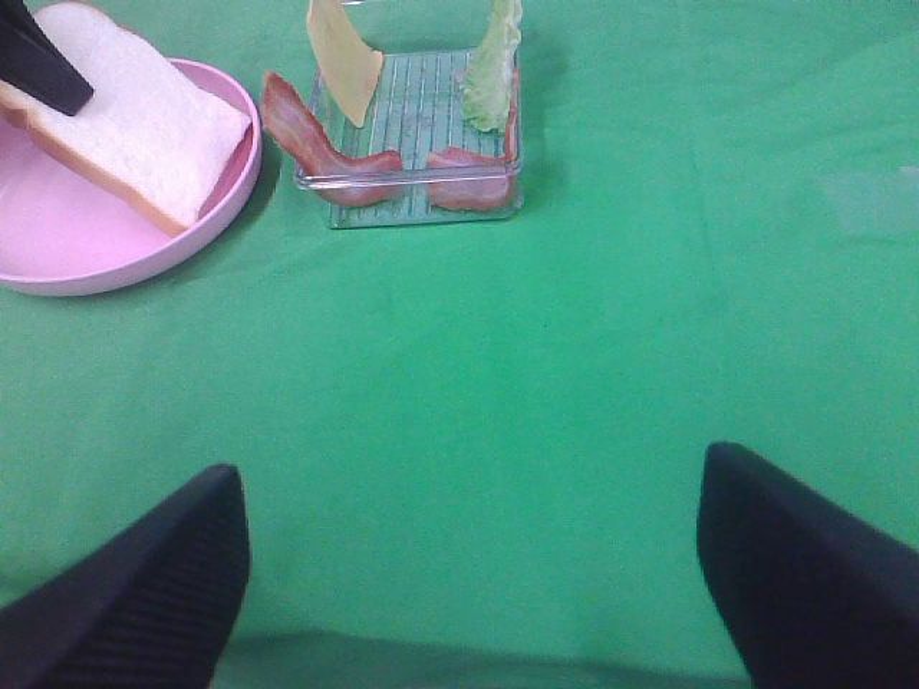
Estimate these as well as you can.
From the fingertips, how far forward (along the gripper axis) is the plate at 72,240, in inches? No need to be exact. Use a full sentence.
The approach-axis offset between the TCP and the plate at 72,240 is 14 in.
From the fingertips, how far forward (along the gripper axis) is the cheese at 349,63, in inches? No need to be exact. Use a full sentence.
The approach-axis offset between the TCP and the cheese at 349,63 is 17 in.
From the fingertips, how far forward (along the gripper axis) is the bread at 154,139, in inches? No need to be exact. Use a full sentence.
The approach-axis offset between the TCP and the bread at 154,139 is 14 in.
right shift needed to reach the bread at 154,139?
no
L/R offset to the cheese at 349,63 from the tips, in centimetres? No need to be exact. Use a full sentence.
The lateral shift required before the jaws line up with the cheese at 349,63 is 7 cm left.
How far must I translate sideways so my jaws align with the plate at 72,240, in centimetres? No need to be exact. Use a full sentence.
The arm's lateral step to align the jaws with the plate at 72,240 is 24 cm left.
